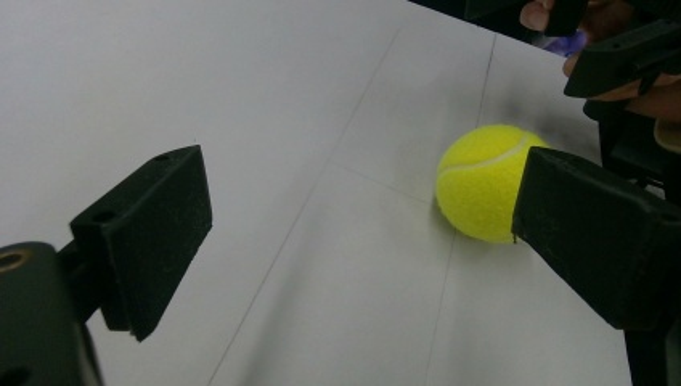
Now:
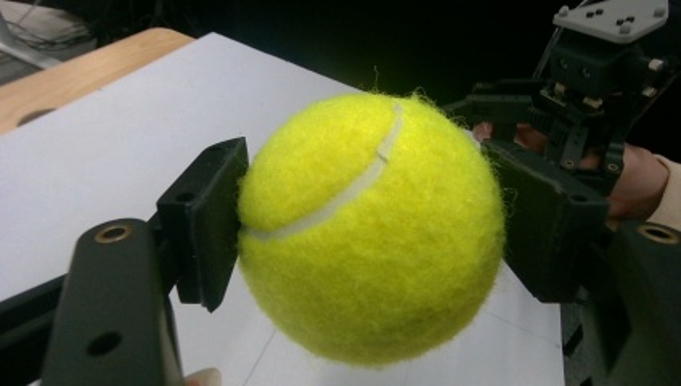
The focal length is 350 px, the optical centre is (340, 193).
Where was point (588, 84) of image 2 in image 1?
moved
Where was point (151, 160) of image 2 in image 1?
[85, 67]
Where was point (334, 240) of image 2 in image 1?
moved
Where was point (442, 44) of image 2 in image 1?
out of view
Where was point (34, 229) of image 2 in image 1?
out of view
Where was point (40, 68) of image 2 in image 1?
out of view
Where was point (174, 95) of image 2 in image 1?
out of view
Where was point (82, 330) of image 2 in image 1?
on the gripper
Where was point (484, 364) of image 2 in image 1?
[527, 311]
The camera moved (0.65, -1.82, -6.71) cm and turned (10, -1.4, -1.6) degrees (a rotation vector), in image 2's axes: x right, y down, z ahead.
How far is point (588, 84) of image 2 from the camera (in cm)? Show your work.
In image 1: it moved, so can't triangulate
Depth by eye ≈ 22.3 cm
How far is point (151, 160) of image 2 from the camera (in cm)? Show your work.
In image 1: (85, 67)
Lens distortion: small
Without the rotation = (85, 67) rotated by (-10, 1.4, 1.6) degrees = (112, 128)
Parallax in x = 112 - 151 = -39 px
Pixels from centre = 112 - 340 = -228 px
Depth = (focal length * move right - pixels from centre * move ahead) / parallax = (350 * 0.65 - (-228) * (-6.71)) / (-39) = (227.5 - 1529.88) / (-39) = -1302.38 / (-39) = 33.4 cm
